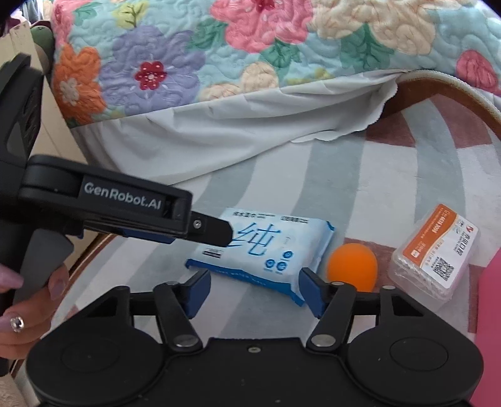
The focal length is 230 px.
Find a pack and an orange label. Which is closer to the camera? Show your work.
Pack: pixel (266, 247), depth ≈ 19.6 cm
Orange label: pixel (435, 250), depth ≈ 13.7 cm
Comparison: 13.7 < 19.6
Answer: orange label
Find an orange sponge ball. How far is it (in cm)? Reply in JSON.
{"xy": [352, 266], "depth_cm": 15.2}
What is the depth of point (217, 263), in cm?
20.3
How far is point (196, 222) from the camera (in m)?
0.14
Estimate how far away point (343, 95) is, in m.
0.23
